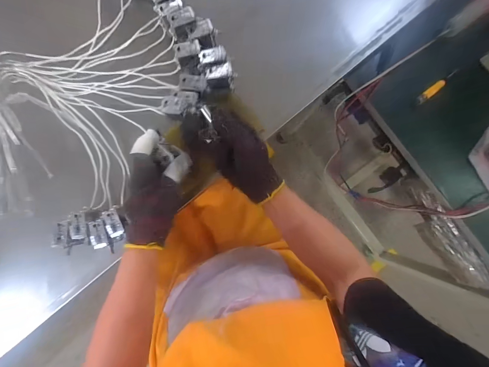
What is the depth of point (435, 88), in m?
0.476
